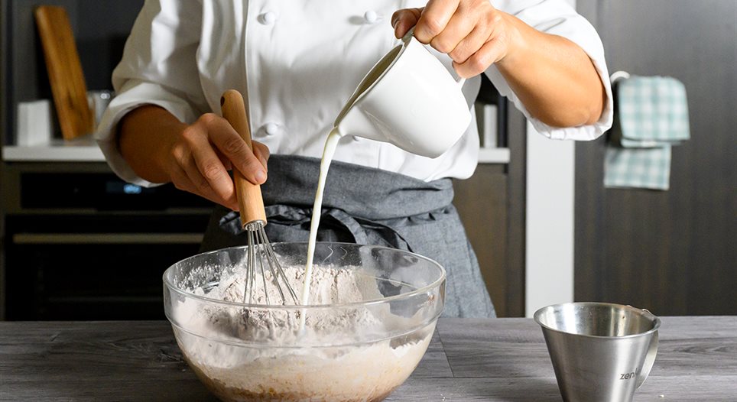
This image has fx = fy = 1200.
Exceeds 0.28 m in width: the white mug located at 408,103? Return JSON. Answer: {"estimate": false}
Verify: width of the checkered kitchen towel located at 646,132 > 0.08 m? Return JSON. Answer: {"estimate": true}
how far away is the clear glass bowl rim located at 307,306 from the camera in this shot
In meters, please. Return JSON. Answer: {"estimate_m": 1.07}
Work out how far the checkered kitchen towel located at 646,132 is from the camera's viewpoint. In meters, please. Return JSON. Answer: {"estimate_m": 2.41}
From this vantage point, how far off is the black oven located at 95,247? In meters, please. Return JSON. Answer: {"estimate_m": 2.46}
